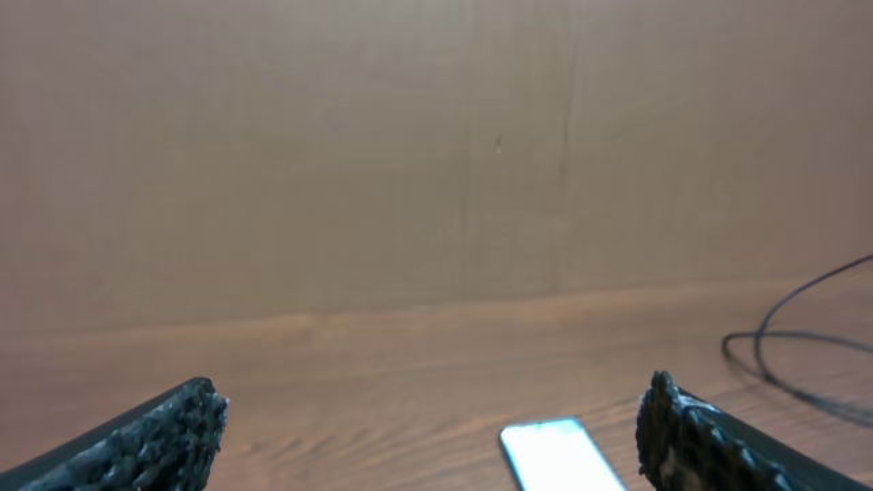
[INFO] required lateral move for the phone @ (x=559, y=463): right
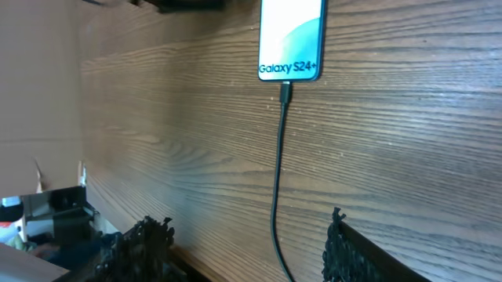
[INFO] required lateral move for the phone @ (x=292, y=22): right
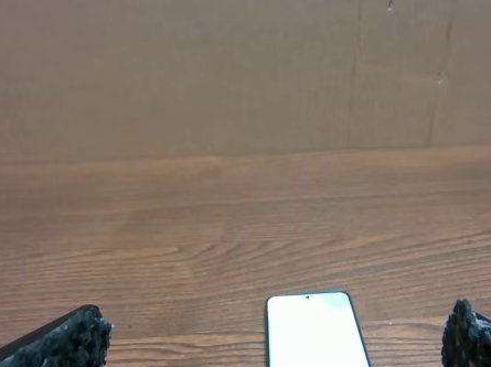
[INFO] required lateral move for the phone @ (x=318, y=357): right
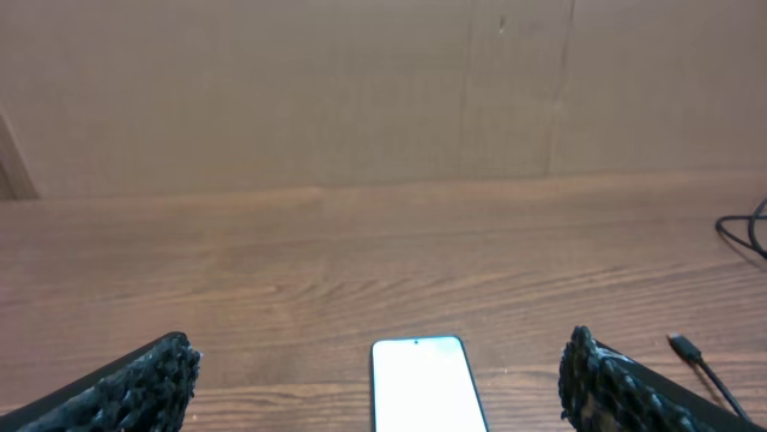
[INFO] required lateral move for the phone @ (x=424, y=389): right
